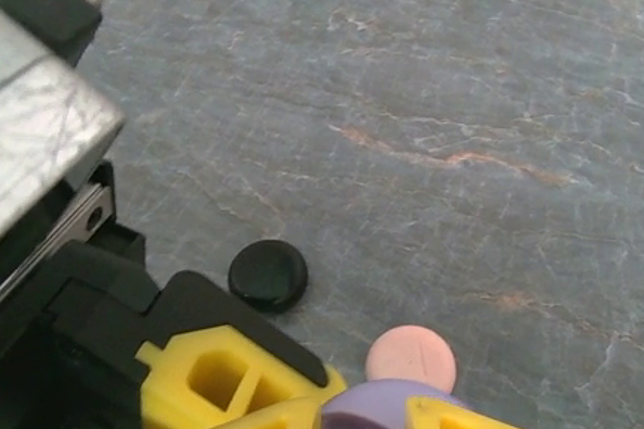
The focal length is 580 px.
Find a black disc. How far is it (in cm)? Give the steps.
Pixel: (268, 274)
Endpoints: (239, 253), (301, 297)
Size in pixels = √((301 - 239)² + (297 - 253)²) = 76 px
Real size ≈ 4.8 cm
Distance = focal length · real size / size in pixels = 580 · 4.8 / 76 = 36.6 cm
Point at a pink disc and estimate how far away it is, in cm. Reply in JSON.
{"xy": [412, 361], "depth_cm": 31.6}
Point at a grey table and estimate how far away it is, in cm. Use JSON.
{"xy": [551, 76], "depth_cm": 45.8}
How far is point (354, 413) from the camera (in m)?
0.097
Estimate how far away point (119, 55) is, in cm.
49.9
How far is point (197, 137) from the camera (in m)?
0.441
